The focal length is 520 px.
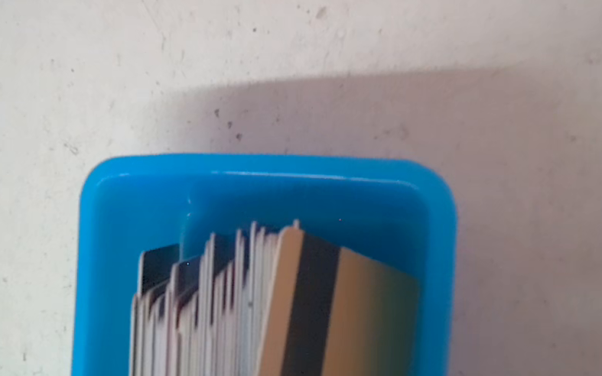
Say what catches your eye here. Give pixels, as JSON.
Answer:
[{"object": "credit cards", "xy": [208, 331]}, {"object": "blue tray", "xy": [264, 173]}]

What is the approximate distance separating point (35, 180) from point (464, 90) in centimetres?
15.6

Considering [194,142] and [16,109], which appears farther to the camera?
[16,109]

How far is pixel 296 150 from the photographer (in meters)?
0.159

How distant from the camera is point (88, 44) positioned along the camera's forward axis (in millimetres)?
188

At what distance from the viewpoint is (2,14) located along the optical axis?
0.671 feet

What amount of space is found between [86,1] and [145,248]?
0.103 metres

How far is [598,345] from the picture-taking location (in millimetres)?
131

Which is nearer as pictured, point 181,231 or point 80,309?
point 80,309

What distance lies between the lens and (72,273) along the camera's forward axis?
0.595 feet

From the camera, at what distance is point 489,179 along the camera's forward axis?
142mm

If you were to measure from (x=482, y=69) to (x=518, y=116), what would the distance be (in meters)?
0.015

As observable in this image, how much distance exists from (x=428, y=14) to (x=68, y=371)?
0.165 metres

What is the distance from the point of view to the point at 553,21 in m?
0.141

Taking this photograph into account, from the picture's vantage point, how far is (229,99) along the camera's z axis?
0.167 metres

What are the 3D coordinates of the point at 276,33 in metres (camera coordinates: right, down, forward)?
(-0.009, -0.045, 0.164)

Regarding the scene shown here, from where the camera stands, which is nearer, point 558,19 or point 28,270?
point 558,19

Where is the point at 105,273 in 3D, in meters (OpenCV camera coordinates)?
(-0.054, 0.022, 0.132)
